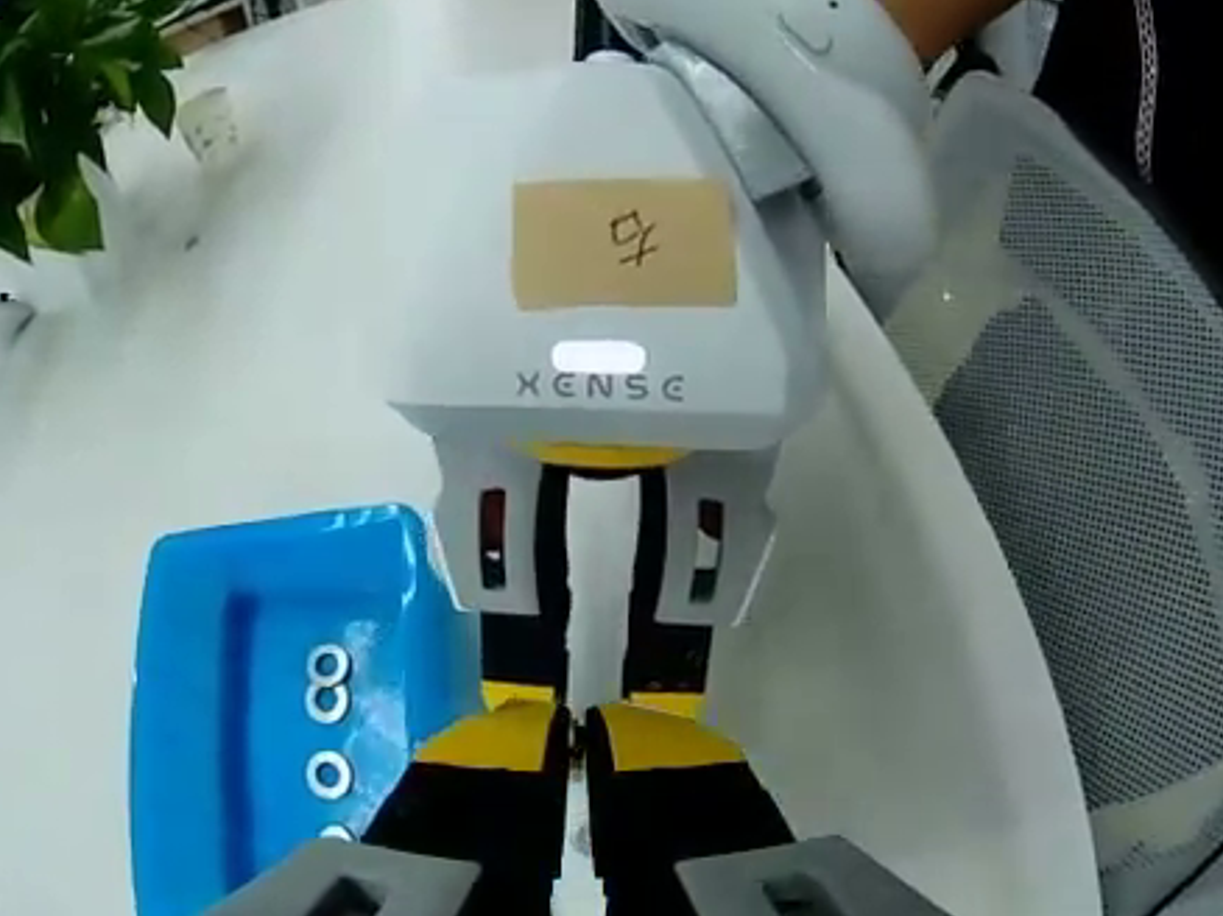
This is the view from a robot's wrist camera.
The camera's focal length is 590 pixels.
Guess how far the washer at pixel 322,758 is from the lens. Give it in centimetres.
19.0 cm
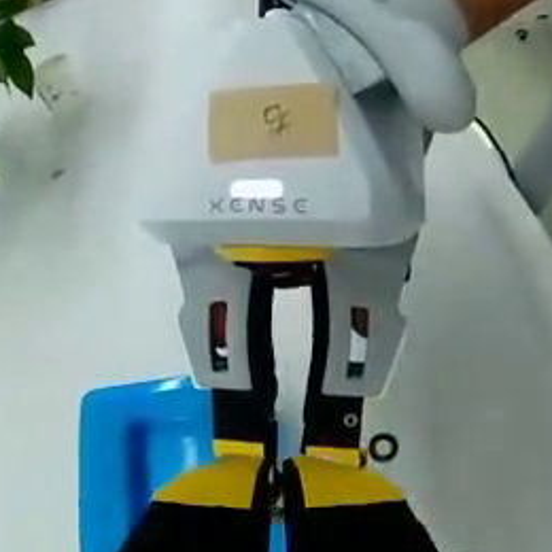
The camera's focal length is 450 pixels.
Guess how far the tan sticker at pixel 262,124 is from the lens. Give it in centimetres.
8.4 cm
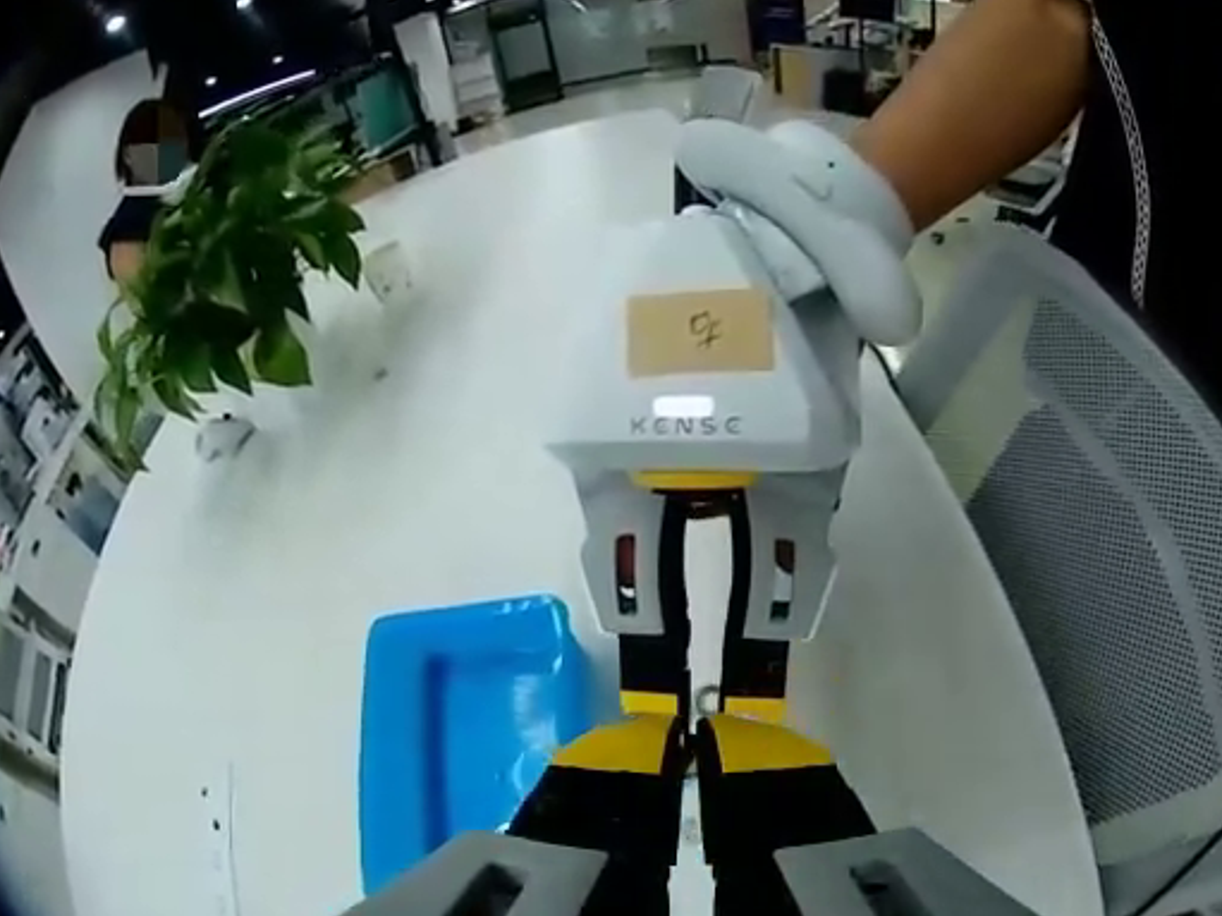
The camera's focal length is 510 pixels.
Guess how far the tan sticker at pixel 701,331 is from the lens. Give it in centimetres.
8.4 cm
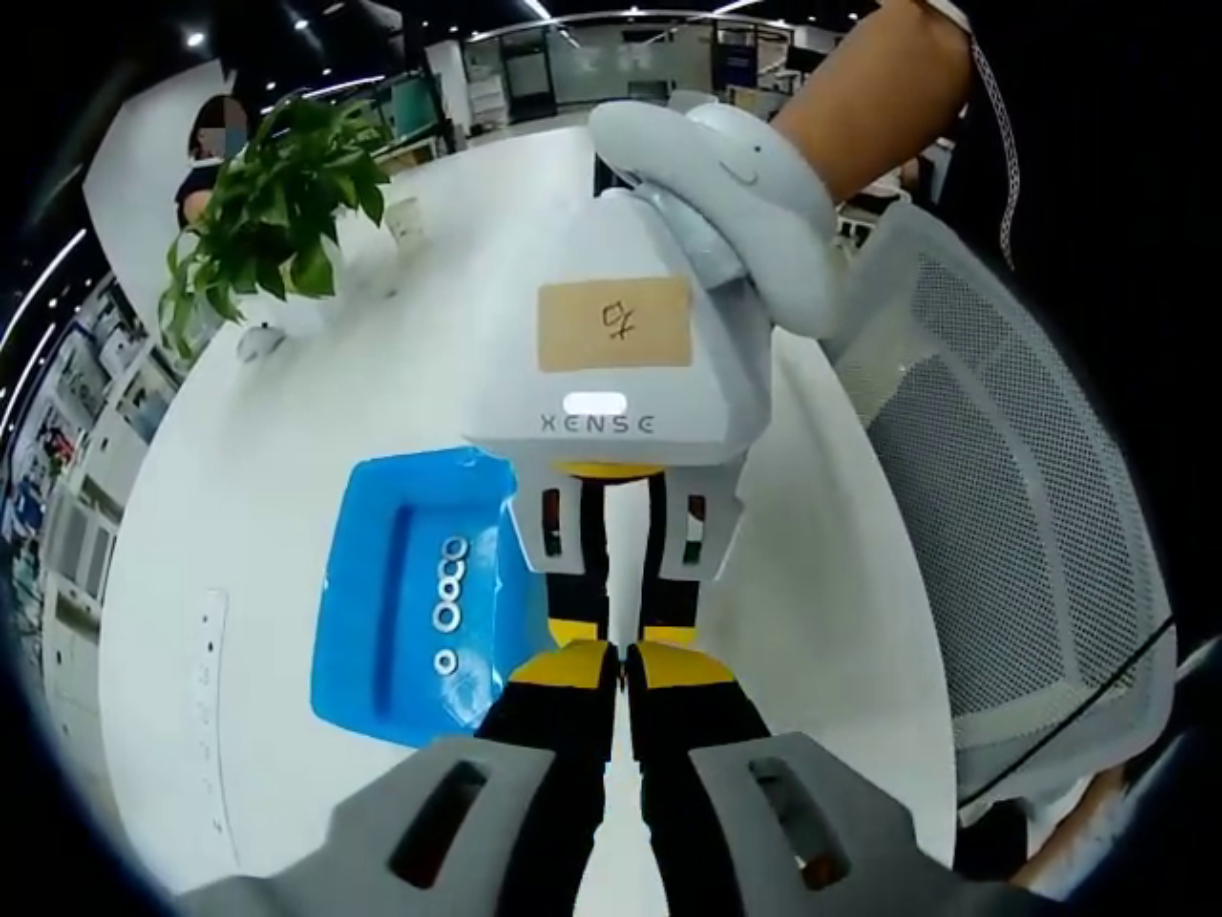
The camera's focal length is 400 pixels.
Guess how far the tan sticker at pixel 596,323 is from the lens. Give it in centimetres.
6.4 cm
